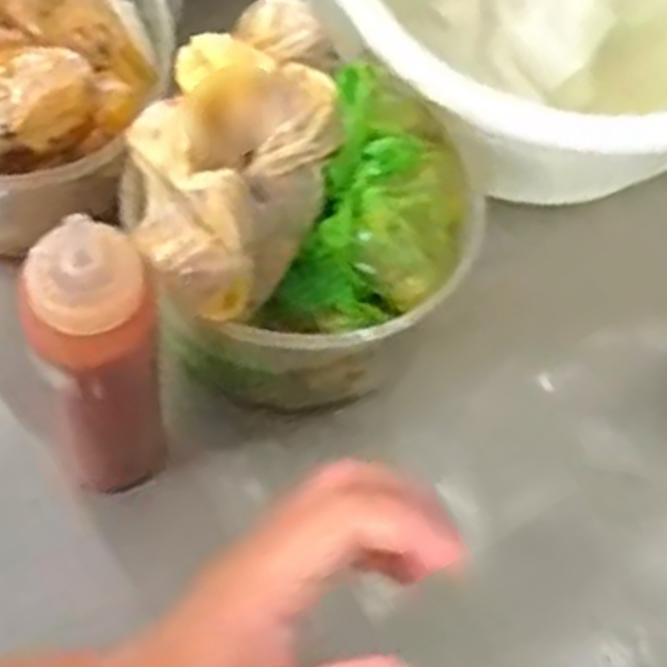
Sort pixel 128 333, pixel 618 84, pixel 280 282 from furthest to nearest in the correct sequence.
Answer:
pixel 618 84, pixel 280 282, pixel 128 333

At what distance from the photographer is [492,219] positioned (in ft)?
1.823

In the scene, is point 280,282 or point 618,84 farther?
point 618,84

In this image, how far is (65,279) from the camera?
0.362 meters

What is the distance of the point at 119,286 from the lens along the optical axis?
1.198ft

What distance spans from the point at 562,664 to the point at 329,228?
19.9 centimetres

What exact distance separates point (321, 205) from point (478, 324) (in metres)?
0.118

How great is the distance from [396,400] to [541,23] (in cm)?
20.2

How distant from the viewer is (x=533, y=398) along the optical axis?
525mm

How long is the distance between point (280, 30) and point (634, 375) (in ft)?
0.746

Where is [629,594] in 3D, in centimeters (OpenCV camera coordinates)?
(12.3, 10.8, 49.4)

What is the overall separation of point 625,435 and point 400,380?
4.07 inches

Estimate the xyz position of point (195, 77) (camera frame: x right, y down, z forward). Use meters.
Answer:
(-0.056, -0.104, 0.452)

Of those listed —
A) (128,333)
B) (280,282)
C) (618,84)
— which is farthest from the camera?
(618,84)

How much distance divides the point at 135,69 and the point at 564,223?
0.224 m

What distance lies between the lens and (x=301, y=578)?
0.329 m

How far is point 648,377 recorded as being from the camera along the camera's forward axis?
0.539 metres

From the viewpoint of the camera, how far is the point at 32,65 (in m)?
0.457

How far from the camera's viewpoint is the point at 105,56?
0.487 meters

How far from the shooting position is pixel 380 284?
0.463 m

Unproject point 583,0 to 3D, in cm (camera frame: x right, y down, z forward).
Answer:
(12.5, -16.8, 57.0)

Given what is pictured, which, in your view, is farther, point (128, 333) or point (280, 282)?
point (280, 282)
